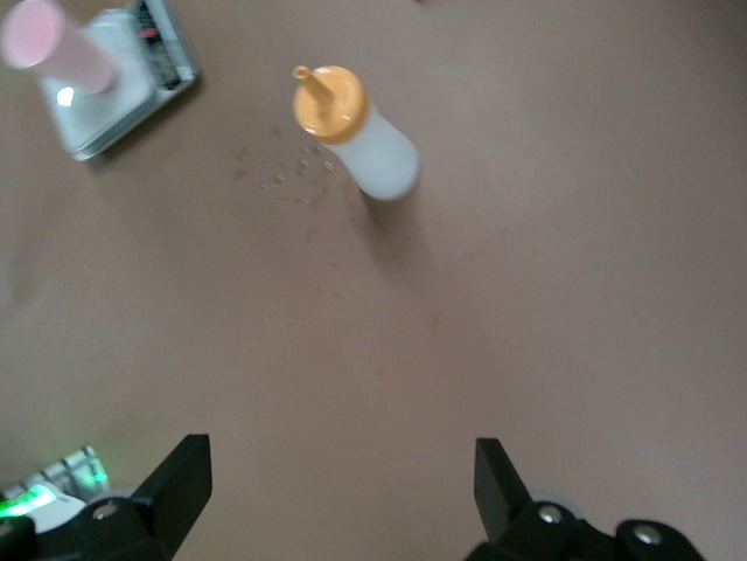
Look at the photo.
Q1. Does the end effector have to travel left to line up with the bottle seen at (333,108)? Write 1 for yes and 0 for no.
A1. 1

Q2. How far in front of the tool tip does the bottle seen at (333,108) sit along the gripper's pointing direction, ignoring sideways offset? Answer in mm.
A2. Estimated 181 millimetres.

